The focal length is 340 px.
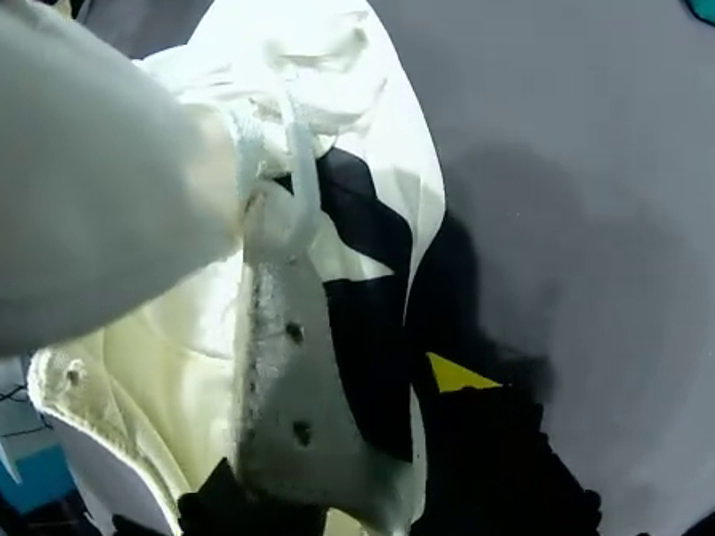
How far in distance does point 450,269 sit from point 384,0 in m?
0.149

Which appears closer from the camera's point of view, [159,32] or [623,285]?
[623,285]

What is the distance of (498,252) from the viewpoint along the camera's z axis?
137 millimetres

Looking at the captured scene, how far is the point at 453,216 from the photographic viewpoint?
0.461 feet

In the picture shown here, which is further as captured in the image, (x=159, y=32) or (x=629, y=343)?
(x=159, y=32)

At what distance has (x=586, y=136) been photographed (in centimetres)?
12.5

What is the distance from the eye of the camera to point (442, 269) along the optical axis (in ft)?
0.467

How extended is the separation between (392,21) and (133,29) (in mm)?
232

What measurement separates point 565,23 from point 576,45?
0.016 m

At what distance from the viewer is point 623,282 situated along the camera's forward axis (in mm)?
123

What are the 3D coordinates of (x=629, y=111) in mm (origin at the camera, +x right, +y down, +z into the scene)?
(138, -77, 118)

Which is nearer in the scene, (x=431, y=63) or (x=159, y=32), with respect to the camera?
(x=431, y=63)

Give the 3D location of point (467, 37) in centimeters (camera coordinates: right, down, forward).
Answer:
(5.4, -11.5, 13.5)

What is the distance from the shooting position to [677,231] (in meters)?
0.114

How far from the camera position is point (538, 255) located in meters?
0.133

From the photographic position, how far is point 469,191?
13.9 cm

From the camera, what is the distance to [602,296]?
0.126m

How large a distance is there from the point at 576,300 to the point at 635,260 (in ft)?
0.126

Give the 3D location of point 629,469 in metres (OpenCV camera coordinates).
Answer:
(0.149, 0.123, 0.120)

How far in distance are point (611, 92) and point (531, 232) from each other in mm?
92

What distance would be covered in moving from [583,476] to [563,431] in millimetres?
39
